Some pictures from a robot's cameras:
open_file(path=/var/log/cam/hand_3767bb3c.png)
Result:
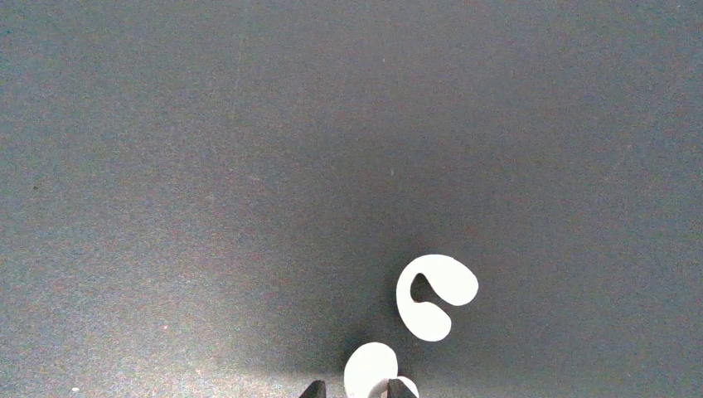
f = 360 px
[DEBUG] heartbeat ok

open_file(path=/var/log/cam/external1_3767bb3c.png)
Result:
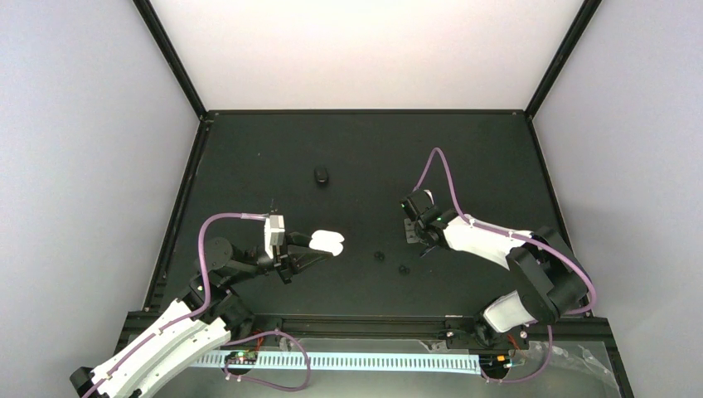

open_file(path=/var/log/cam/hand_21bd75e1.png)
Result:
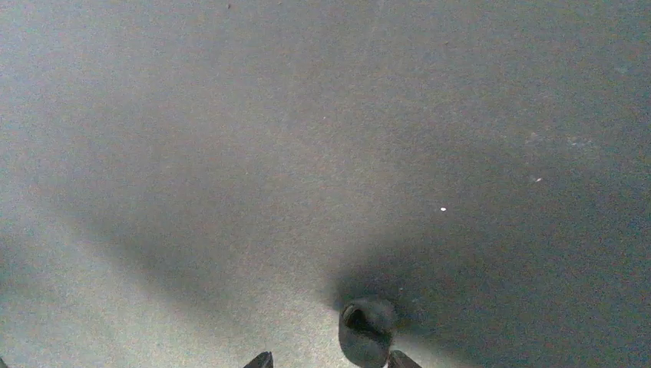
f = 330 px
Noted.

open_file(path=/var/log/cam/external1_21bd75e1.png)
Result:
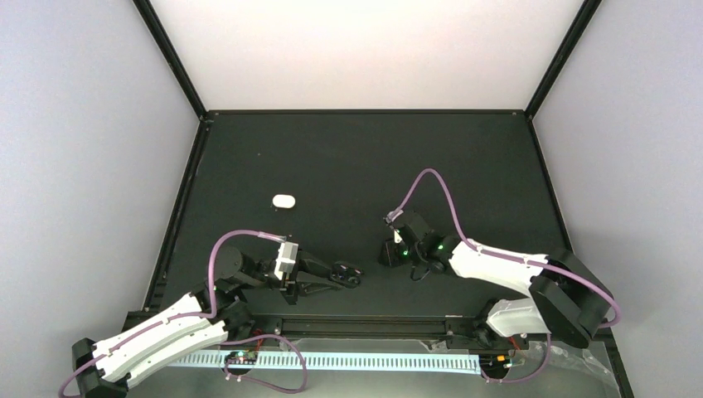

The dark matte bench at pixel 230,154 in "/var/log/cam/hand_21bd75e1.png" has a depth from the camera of 6.6 inches.
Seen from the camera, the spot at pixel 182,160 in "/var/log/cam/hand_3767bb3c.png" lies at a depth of 4.9 inches.
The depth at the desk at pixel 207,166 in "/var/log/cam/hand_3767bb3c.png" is 4.9 inches.
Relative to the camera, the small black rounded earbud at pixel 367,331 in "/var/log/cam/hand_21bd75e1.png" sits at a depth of 5.0 inches.
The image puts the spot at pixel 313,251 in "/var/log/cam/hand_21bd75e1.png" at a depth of 5.7 inches.
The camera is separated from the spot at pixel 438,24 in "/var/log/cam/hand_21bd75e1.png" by 5.4 inches.
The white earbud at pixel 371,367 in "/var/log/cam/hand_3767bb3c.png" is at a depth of 4.5 inches.
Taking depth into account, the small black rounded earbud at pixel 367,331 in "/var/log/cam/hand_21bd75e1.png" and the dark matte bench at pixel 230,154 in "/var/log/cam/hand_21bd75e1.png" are 4.1 inches apart.
